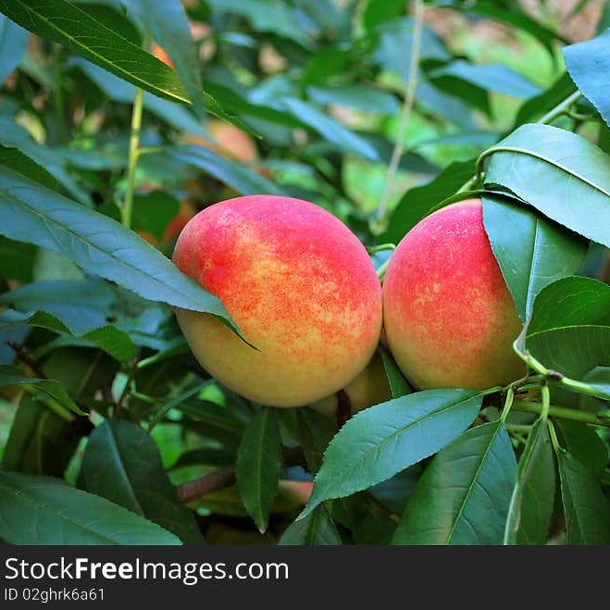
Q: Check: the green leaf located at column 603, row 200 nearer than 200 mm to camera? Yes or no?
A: No
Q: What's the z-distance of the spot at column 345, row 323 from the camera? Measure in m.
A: 0.443 m
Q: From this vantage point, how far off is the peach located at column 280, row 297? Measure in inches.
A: 17.1 in
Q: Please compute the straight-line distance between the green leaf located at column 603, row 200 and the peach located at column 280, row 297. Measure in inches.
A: 4.5 in
